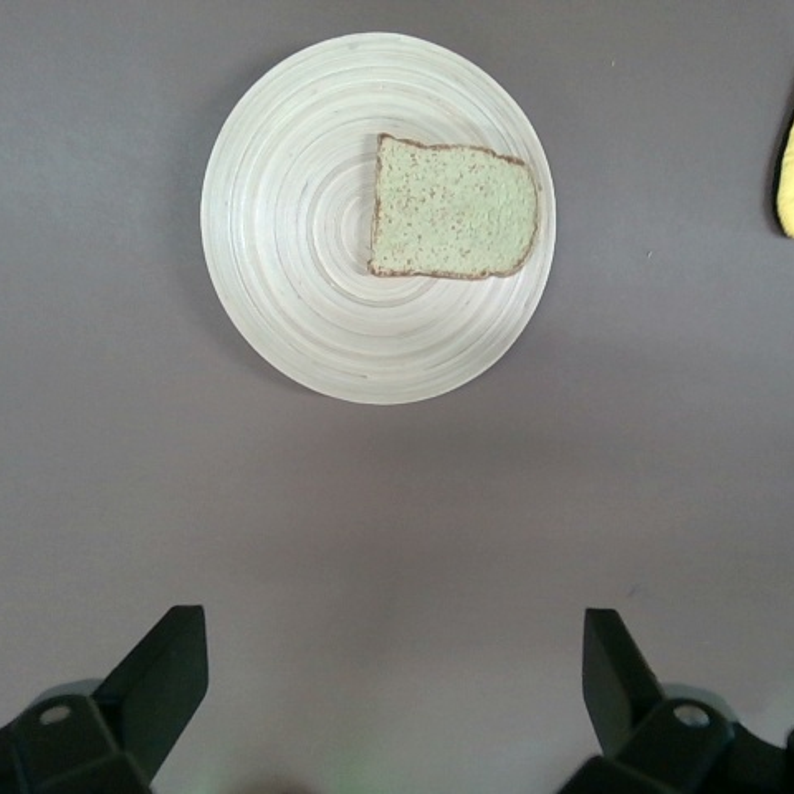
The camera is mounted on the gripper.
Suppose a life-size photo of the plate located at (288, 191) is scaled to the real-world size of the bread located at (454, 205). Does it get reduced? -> Yes.
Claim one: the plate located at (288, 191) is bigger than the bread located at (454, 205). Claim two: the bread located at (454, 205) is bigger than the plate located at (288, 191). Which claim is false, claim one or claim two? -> Claim two.
